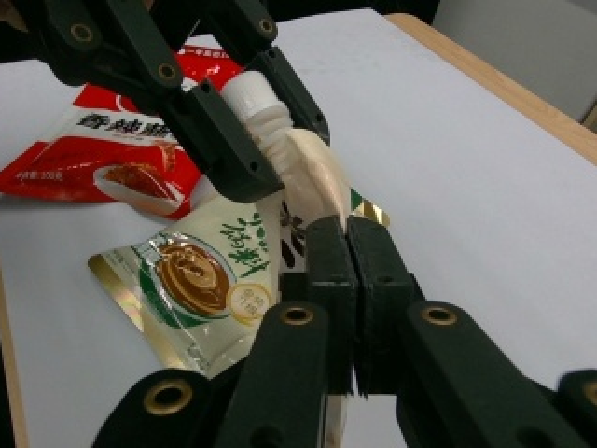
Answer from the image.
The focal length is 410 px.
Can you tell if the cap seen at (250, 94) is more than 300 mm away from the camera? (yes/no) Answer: no
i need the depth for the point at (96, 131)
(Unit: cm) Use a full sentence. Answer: In camera coordinates, the point at (96, 131) has a depth of 34.9 cm.
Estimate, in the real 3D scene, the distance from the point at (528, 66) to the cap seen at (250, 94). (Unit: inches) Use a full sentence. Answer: The vector from the point at (528, 66) to the cap seen at (250, 94) has a length of 62.8 in.
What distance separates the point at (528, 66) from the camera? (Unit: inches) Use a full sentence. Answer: The camera sees the point at (528, 66) at a depth of 54.7 in.
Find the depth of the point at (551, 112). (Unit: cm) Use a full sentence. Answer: In this image, the depth of the point at (551, 112) is roughly 47.9 cm.
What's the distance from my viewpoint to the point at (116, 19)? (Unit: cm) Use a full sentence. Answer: The z-distance from the camera to the point at (116, 19) is 11.3 cm.
